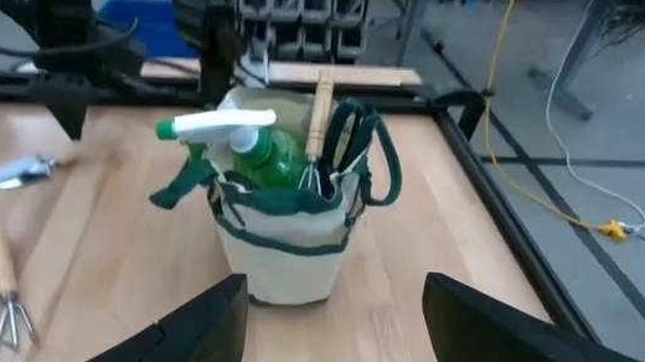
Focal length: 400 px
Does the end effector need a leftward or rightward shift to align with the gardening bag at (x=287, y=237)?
left

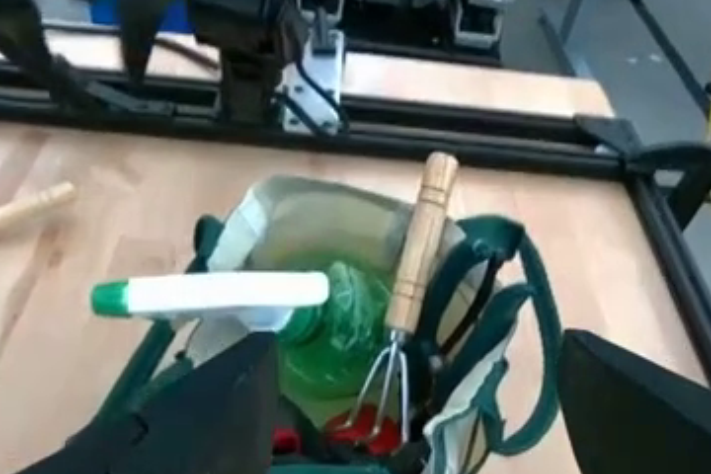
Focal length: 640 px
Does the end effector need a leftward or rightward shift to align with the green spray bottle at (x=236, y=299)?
left

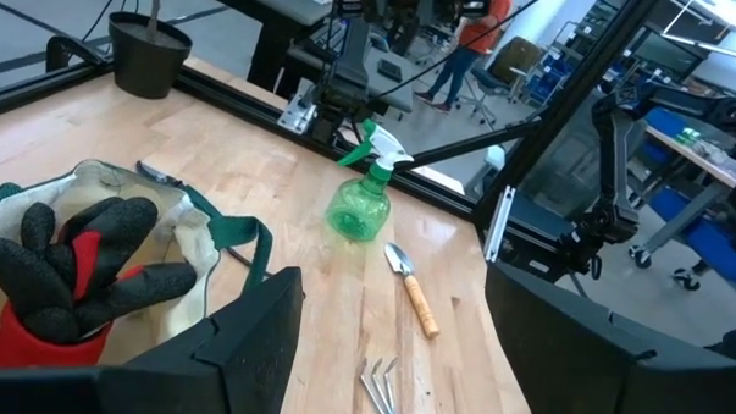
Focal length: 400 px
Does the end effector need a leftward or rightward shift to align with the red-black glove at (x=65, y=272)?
left

